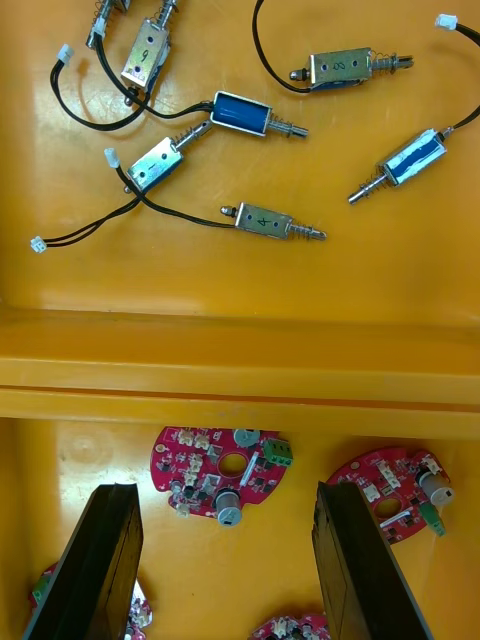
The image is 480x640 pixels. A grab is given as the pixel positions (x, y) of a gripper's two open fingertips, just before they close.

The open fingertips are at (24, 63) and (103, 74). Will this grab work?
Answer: No

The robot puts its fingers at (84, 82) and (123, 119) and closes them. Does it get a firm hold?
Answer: No

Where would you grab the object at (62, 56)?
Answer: [[43, 50], [81, 90]]

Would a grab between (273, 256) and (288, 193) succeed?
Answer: Yes

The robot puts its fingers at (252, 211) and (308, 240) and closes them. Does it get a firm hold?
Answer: No

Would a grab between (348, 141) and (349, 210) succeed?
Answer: No

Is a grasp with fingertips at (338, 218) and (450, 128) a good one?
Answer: Yes

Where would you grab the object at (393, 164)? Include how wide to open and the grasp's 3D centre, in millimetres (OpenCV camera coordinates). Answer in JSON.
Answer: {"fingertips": [[372, 142], [408, 199]], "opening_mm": 38, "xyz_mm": [89, -77, 217]}

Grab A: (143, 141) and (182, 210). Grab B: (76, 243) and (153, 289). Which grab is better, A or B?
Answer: A

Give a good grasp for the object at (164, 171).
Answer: [[148, 121], [198, 188]]

